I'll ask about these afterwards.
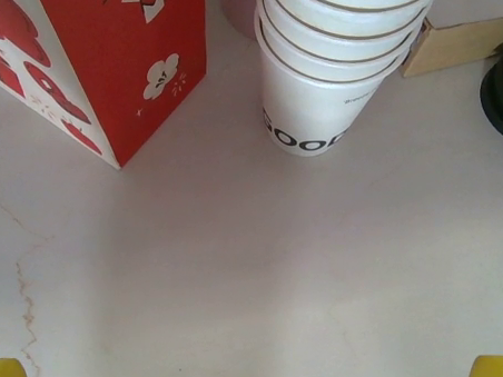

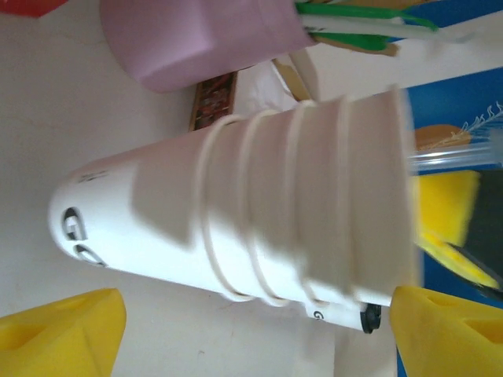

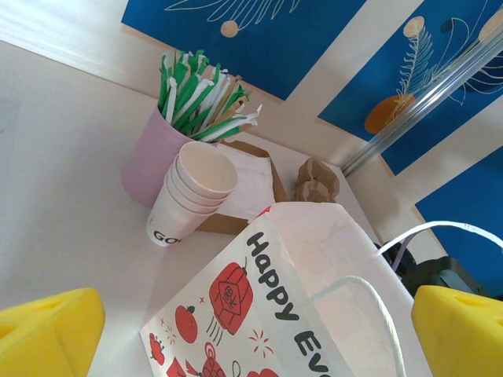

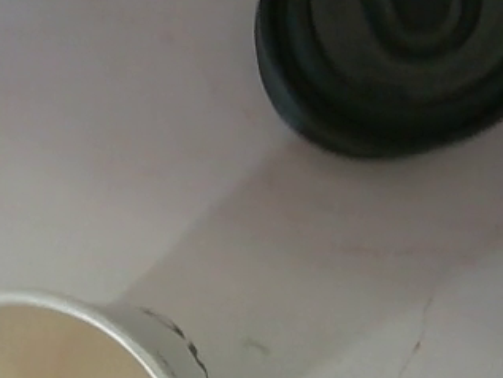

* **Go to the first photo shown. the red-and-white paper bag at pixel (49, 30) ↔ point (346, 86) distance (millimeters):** 148
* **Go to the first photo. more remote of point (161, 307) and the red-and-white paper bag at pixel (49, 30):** point (161, 307)
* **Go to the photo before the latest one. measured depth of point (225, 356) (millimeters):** 262
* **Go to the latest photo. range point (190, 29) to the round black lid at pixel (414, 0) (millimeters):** 90
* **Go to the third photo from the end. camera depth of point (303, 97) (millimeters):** 508
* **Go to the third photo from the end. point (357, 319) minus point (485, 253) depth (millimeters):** 384
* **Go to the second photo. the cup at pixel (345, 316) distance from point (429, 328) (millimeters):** 500
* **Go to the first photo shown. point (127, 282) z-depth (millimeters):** 298
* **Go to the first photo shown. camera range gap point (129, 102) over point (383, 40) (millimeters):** 75
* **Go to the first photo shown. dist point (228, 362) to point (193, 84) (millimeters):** 213
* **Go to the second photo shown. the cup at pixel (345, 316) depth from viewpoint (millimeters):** 524
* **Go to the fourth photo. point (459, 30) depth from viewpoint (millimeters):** 198
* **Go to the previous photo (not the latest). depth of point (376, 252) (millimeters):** 291
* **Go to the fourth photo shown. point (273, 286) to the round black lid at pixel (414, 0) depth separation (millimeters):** 42
